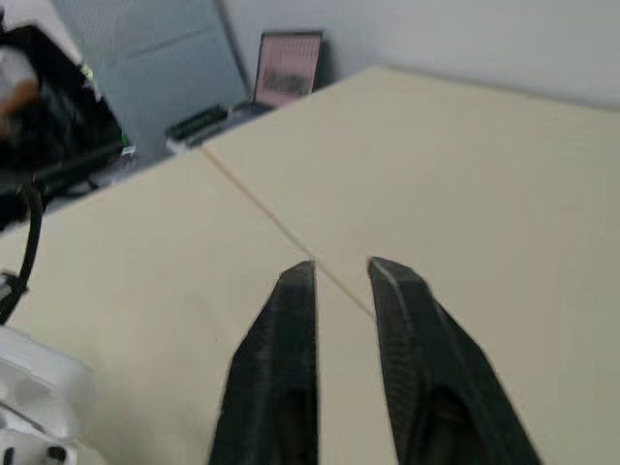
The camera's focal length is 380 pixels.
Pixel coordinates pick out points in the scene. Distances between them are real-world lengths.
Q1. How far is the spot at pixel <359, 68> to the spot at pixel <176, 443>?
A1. 0.802 metres

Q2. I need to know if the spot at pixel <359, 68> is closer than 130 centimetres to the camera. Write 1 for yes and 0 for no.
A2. 1

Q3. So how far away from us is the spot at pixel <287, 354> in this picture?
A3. 0.062 metres

